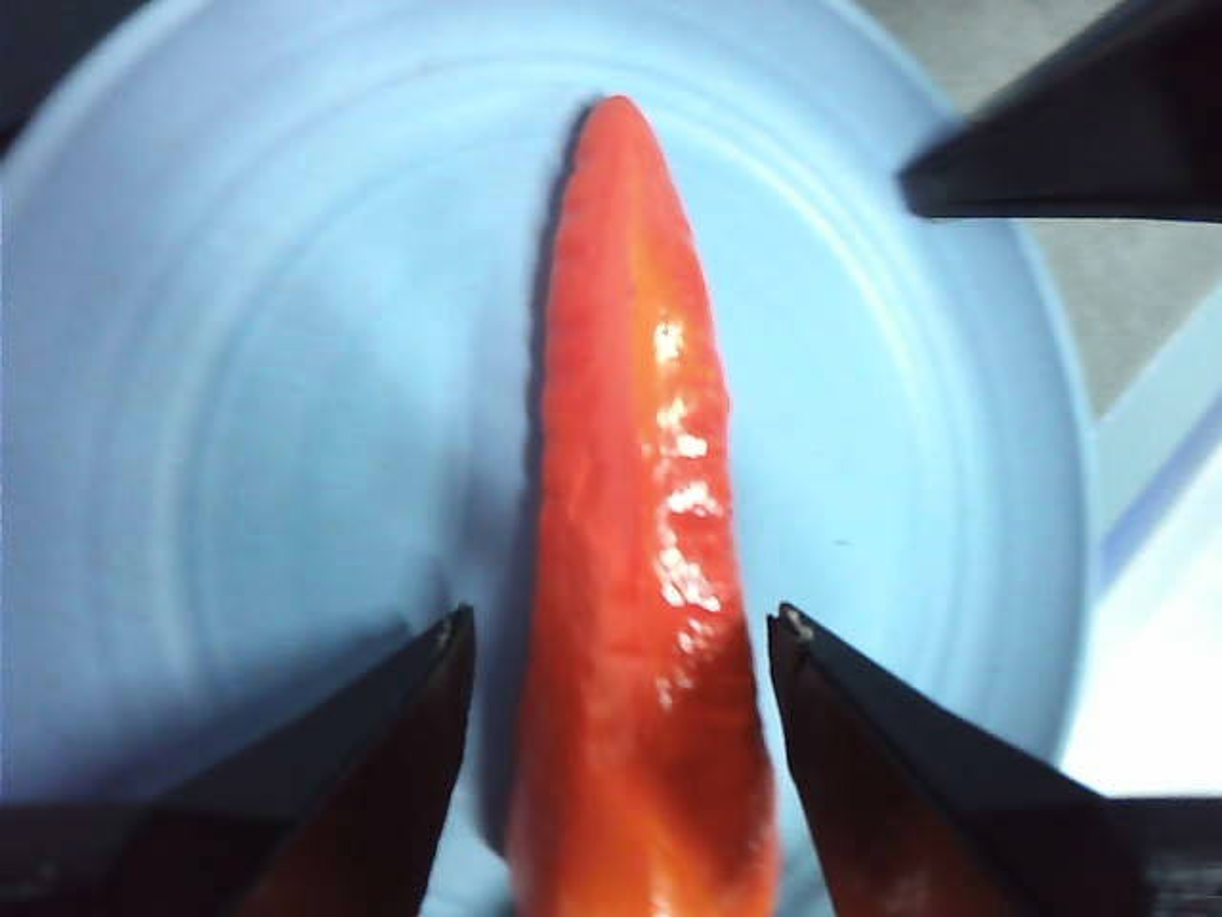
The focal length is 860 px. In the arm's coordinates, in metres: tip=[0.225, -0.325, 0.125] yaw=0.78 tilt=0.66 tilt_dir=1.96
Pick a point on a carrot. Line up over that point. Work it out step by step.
Carrot: pixel (640, 480)
Going straight down, the gripper lands at: (624, 634)
Error right in the image ~ -0.002 m
Error up in the image ~ 0.021 m
Image right, in the arm's axes = (cos(yaw), sin(yaw)) = (cos(0.78), sin(0.78)) = (0.711, 0.703)
Image up, in the arm's axes = (-sin(yaw), cos(yaw)) = (-0.703, 0.711)
Move = error right * image right + error up * image up = -0.002 * (0.711, 0.703) + 0.021 * (-0.703, 0.711) = (-0.016, 0.014) m
New position = tip + move = (0.225, -0.325) + (-0.016, 0.014) = (0.209, -0.311) m
Distance to move = sqrt((-0.016)**2 + 0.014**2) = 0.021 m
Lined up before moving (within 0.02 m)? 0.021 >= 0.02, so no
